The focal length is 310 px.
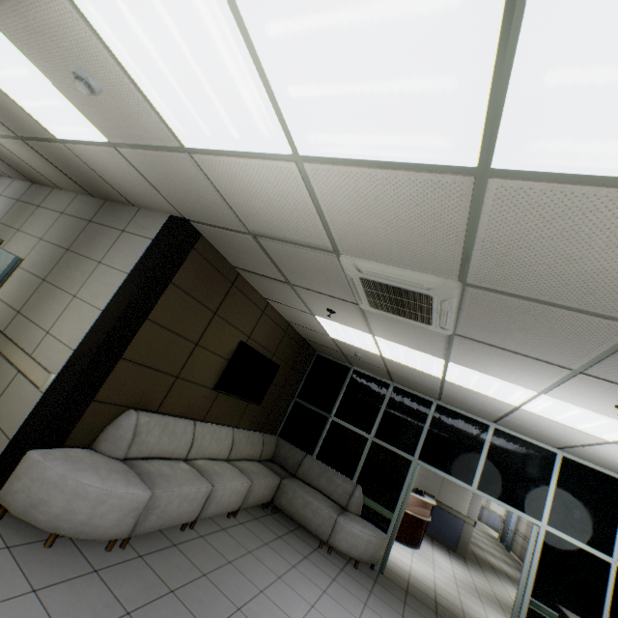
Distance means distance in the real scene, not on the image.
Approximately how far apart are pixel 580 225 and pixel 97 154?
12.8ft

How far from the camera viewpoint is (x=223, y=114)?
5.83ft

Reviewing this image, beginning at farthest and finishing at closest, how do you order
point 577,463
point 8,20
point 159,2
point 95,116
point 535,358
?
point 577,463 → point 535,358 → point 95,116 → point 8,20 → point 159,2

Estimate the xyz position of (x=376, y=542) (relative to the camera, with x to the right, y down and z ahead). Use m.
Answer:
(1.17, 4.06, 5.38)

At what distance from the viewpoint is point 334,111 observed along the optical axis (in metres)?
1.43

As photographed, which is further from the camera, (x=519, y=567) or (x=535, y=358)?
(x=519, y=567)

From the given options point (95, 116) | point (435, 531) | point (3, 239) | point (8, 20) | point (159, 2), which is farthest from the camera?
point (435, 531)

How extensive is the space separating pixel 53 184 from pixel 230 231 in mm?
3780

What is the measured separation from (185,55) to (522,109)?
5.03 ft

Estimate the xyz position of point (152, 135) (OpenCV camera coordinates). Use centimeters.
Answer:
(-118, -130, 232)

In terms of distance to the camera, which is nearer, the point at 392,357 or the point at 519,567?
the point at 392,357

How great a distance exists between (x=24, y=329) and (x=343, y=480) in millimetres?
5817

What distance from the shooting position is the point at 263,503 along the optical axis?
5.81m

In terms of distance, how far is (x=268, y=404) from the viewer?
6539 mm

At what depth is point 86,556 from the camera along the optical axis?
9.18 ft

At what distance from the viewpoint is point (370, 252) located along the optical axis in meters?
2.40

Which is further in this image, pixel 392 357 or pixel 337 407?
pixel 337 407

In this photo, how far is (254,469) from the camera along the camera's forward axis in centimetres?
548

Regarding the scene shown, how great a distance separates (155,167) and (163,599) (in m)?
3.86

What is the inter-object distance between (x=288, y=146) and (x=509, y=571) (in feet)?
52.0

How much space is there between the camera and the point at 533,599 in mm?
4855

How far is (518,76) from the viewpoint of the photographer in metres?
1.01

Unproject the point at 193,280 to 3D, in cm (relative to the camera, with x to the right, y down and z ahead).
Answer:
(-147, -36, 394)
